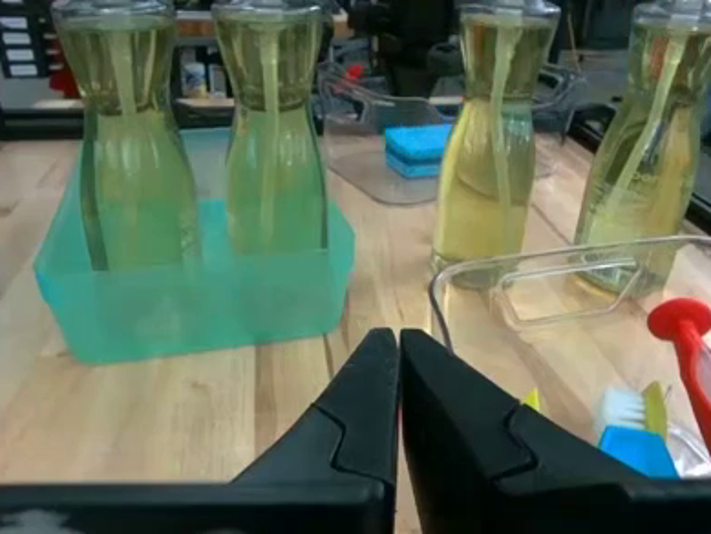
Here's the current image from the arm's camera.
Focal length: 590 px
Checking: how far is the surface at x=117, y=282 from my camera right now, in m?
0.324
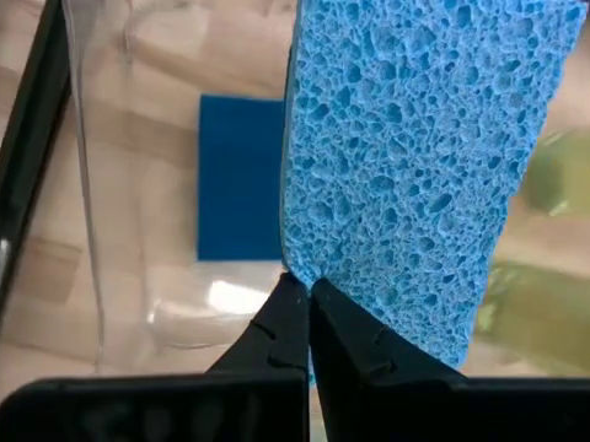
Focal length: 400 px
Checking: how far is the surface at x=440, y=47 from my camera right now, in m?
0.102
